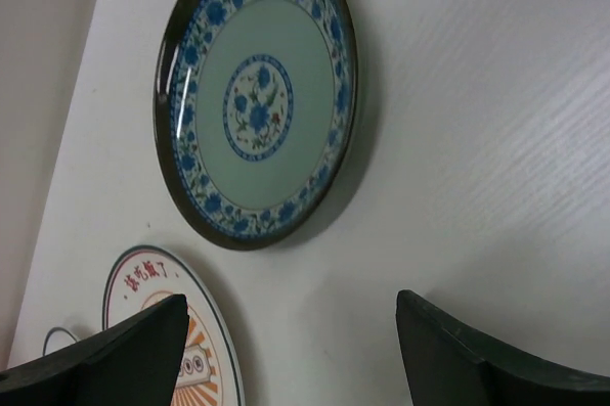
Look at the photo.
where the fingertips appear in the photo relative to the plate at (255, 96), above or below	below
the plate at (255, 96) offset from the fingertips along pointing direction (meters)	0.12
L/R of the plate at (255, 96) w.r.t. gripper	left
